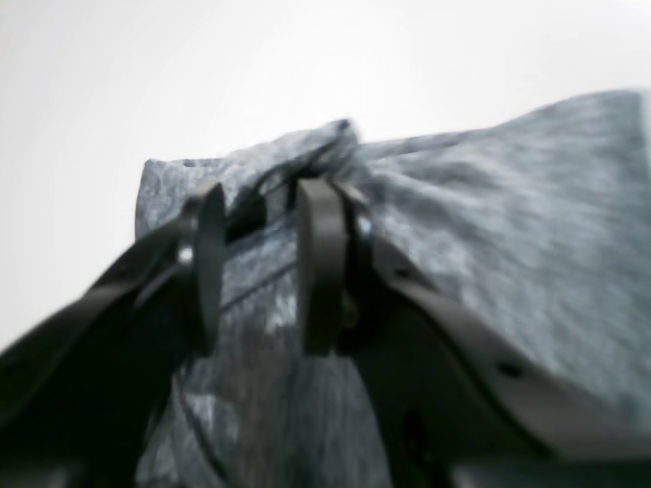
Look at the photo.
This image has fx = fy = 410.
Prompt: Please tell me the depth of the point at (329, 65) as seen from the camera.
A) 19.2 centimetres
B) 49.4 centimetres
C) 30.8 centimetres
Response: A

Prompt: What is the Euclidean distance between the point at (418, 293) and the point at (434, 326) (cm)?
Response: 1.0 centimetres

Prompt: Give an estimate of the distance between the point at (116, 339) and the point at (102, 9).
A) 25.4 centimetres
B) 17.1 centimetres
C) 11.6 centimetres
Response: A

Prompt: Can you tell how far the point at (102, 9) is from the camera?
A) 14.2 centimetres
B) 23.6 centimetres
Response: B

